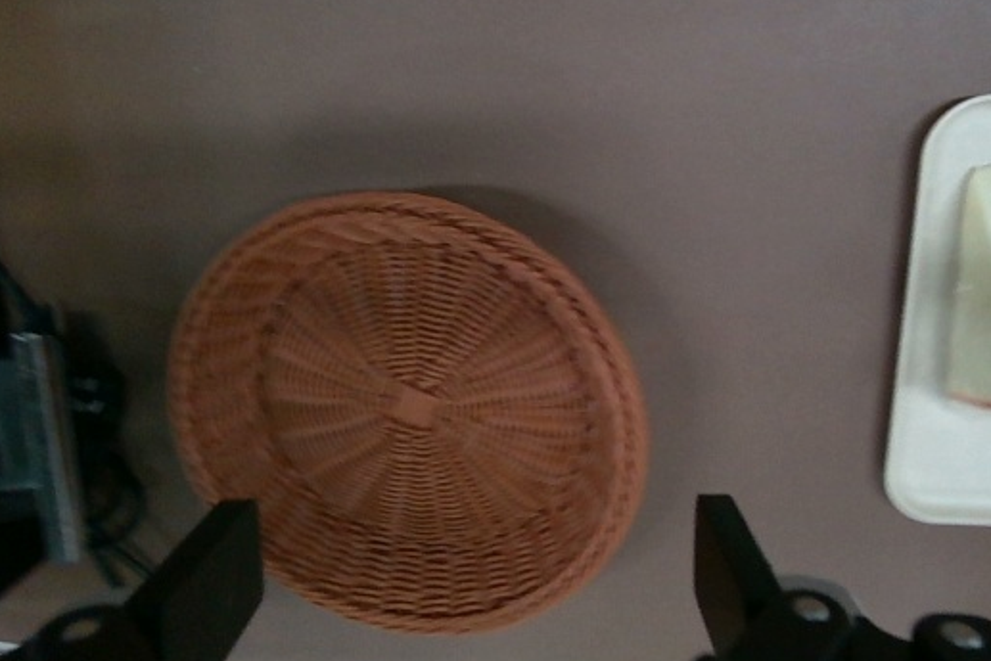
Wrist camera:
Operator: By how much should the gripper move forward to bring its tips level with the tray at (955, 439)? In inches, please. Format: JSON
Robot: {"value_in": 11.1}
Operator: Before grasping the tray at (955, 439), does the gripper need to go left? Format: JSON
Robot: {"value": false}
